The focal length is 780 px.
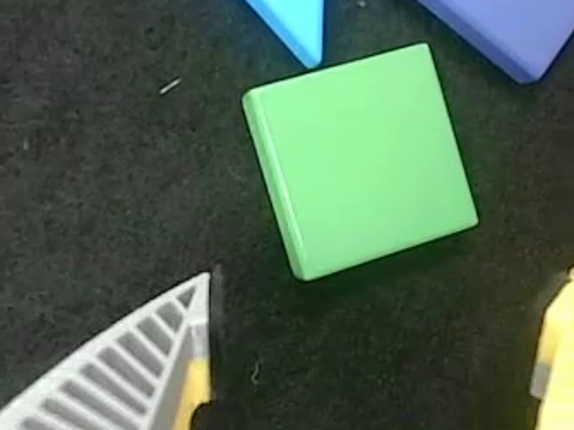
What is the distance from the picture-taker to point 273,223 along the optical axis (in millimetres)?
145

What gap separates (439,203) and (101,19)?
0.069 metres

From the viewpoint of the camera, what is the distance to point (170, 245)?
142mm

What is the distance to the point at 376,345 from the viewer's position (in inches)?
5.92

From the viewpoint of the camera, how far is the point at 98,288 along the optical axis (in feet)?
0.458

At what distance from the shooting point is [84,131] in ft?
0.452

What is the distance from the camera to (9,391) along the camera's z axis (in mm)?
138

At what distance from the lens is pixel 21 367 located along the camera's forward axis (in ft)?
0.451

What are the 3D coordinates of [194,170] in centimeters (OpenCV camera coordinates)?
(-1.7, -0.8, 14.2)

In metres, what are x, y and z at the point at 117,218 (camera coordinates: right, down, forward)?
(-0.031, 0.001, 0.139)

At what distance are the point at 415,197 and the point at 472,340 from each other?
0.032 meters

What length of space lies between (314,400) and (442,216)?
42 mm

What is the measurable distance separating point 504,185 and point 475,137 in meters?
0.011

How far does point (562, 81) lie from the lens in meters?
0.155

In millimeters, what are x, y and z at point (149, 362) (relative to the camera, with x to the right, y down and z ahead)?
(-19, 20, 109)

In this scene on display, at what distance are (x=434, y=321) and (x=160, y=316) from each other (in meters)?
0.059

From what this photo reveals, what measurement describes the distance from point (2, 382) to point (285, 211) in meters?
0.058

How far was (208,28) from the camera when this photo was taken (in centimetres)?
14.1
